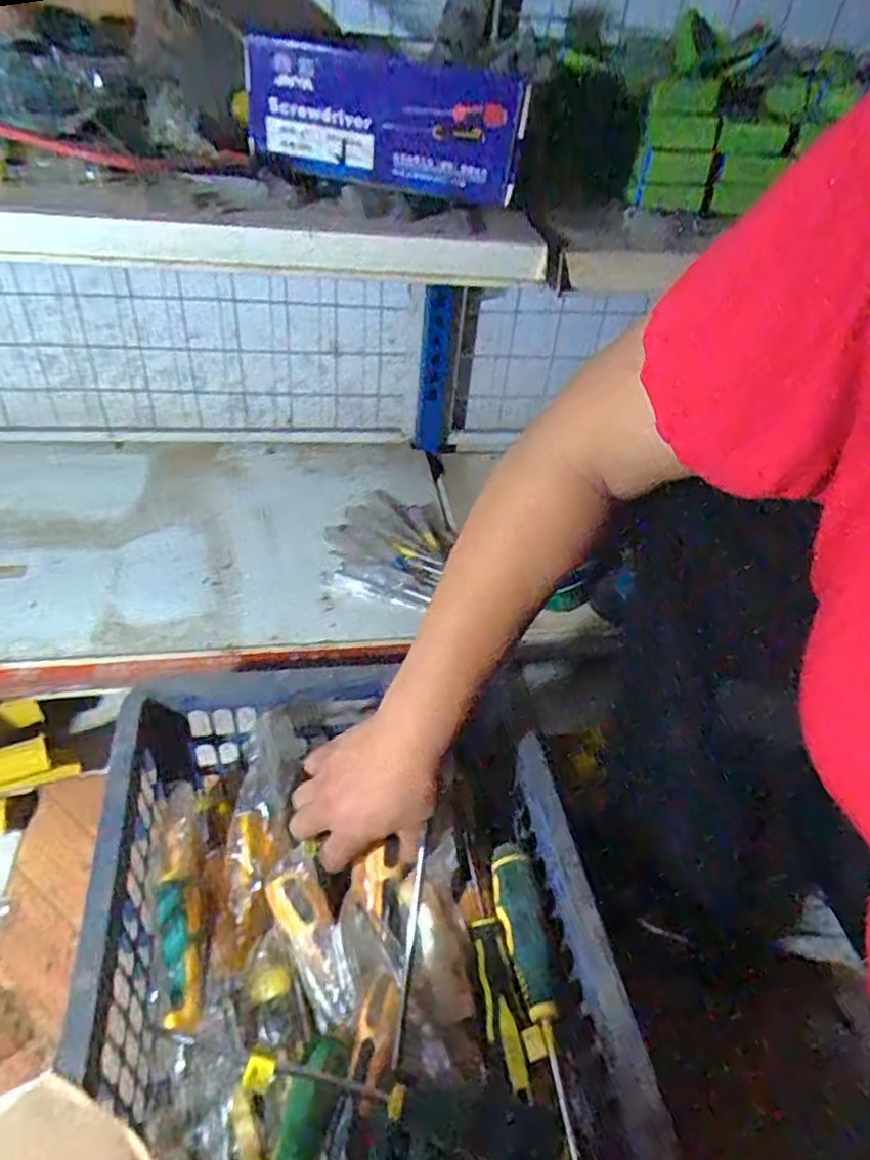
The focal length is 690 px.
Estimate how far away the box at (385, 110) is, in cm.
45.9
